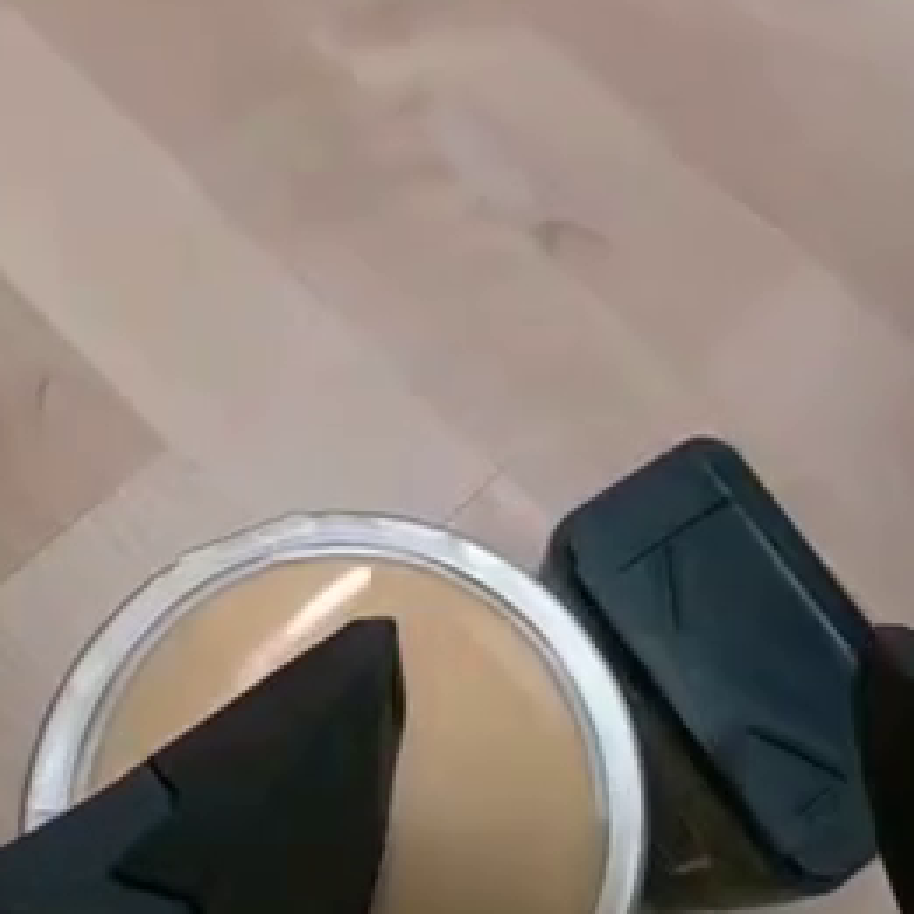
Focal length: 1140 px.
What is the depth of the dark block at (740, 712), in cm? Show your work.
Actual size ≈ 5.9 cm
Edge pixels: (661, 456), (798, 897)
Apparent size = √((798 − 661)² + (897 − 456)²) = 462 px
Depth = focal length × actual size / apparent size = 1140 × 5.9 / 462 = 14.6 cm
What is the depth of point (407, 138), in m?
0.272
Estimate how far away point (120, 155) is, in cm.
26.1
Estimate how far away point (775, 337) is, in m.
0.262
